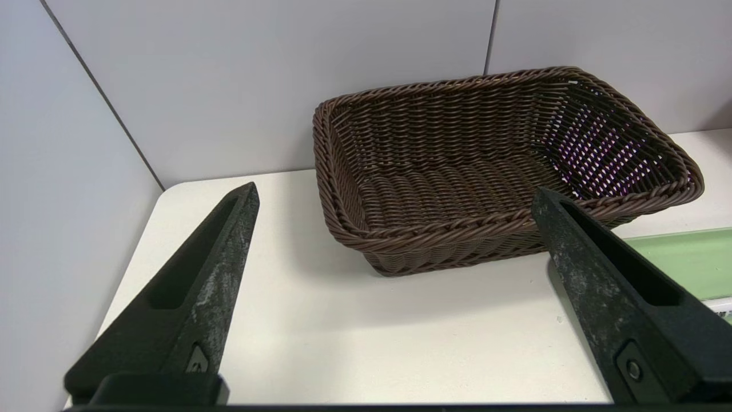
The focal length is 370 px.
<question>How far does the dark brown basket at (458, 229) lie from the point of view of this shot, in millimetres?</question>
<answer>approximately 258mm</answer>
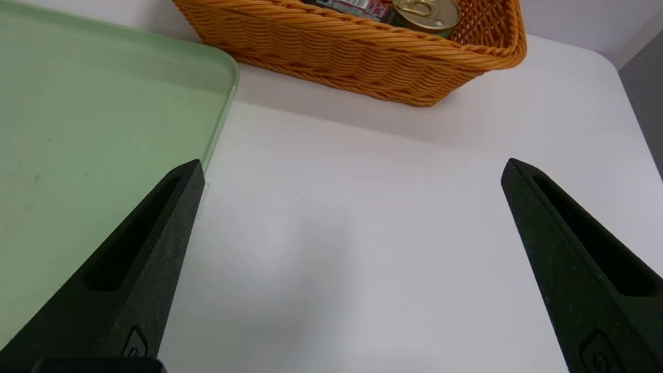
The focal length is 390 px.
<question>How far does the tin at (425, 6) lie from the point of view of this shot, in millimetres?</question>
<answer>approximately 370mm</answer>
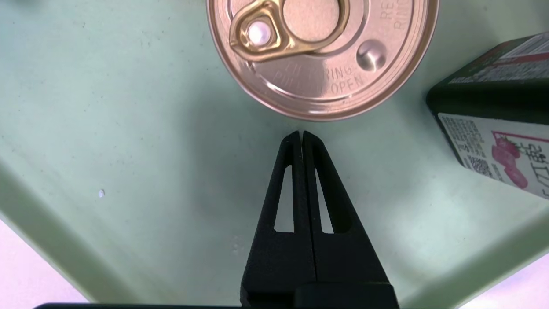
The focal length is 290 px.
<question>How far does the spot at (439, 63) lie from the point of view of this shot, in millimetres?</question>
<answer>approximately 111mm</answer>
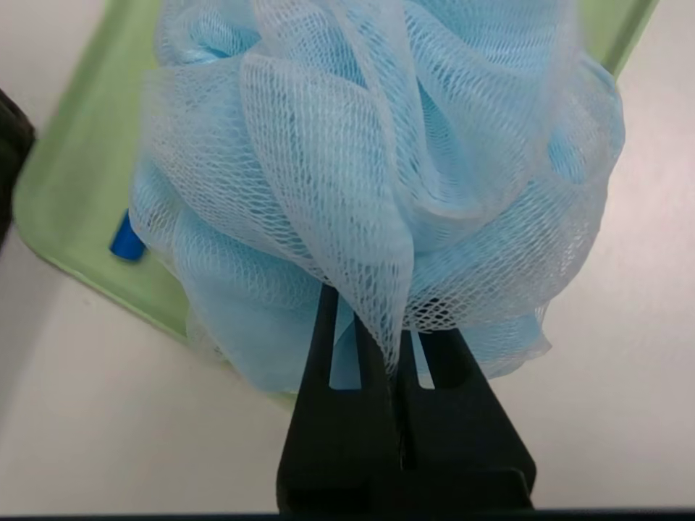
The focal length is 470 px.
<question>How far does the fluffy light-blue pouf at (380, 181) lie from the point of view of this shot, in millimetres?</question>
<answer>approximately 110mm</answer>
